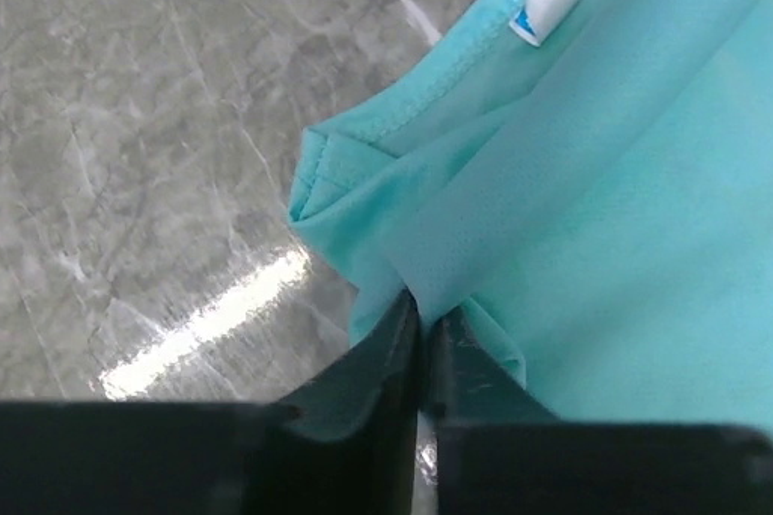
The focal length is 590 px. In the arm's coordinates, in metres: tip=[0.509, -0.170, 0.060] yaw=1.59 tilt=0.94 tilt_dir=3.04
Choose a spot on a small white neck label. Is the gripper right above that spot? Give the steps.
Small white neck label: at (549, 3)
Spot straight below the gripper: (415, 297)
Error right in the image ~ 0.040 m
Error up in the image ~ 0.093 m
Image right, in the arm's axes = (cos(yaw), sin(yaw)) = (cos(1.59), sin(1.59)) = (-0.019, 1.000)
Image up, in the arm's axes = (-sin(yaw), cos(yaw)) = (-1.000, -0.019)
Move = error right * image right + error up * image up = 0.040 * (-0.019, 1.000) + 0.093 * (-1.000, -0.019) = (-0.094, 0.038) m
Goal = tip + move = (0.509, -0.170) + (-0.094, 0.038) = (0.415, -0.132) m
Distance to move = sqrt((-0.094)**2 + 0.038**2) = 0.101 m
Lined up (within 0.02 m)? 0.101 >= 0.02, so no
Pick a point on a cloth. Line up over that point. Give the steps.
Cloth: at (672, 204)
Spot straight below the gripper: (415, 297)
Error right in the image ~ 0.079 m
Error up in the image ~ 0.030 m
Image right, in the arm's axes = (cos(yaw), sin(yaw)) = (cos(1.59), sin(1.59)) = (-0.019, 1.000)
Image up, in the arm's axes = (-sin(yaw), cos(yaw)) = (-1.000, -0.019)
Move = error right * image right + error up * image up = 0.079 * (-0.019, 1.000) + 0.030 * (-1.000, -0.019) = (-0.032, 0.078) m
Goal = tip + move = (0.509, -0.170) + (-0.032, 0.078) = (0.477, -0.092) m
Distance to move = sqrt((-0.032)**2 + 0.078**2) = 0.084 m
Lined up already (within 0.02 m)? 0.084 >= 0.02, so no
